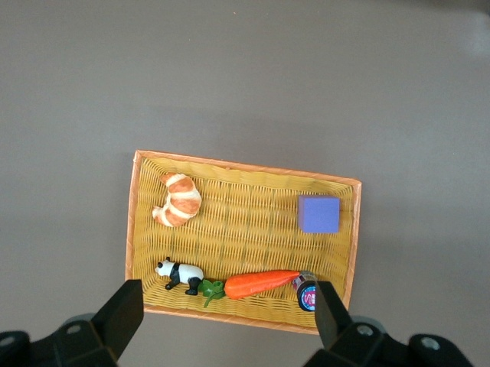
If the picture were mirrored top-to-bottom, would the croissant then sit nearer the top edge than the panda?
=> no
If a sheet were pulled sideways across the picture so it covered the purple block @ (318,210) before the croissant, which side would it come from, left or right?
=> right
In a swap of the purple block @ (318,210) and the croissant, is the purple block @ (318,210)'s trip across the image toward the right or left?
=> left
